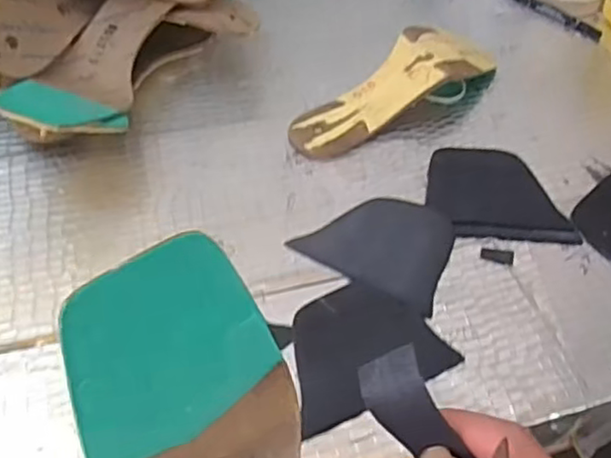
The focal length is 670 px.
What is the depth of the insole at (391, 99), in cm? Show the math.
Edges: (289, 144), (474, 47)
Physical size ≈ 18.7 cm
Size in the image = √((474 - 289)² + (144 - 47)²) = 209 px
Distance from the camera = focal length · physical size / size in the image = 670 · 18.7 / 209 = 59.9 cm
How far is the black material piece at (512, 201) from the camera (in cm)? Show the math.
Edges: (425, 205), (563, 214)
Physical size ≈ 11.2 cm
Size in the image = √((563 - 425)² + (214 - 205)²) = 138 px
Distance from the camera = focal length · physical size / size in the image = 670 · 11.2 / 138 = 54.4 cm
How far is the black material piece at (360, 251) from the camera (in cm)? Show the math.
Edges: (286, 243), (431, 315)
Physical size ≈ 12.3 cm
Size in the image = √((431 - 286)² + (315 - 243)²) = 162 px
Distance from the camera = focal length · physical size / size in the image = 670 · 12.3 / 162 = 50.9 cm
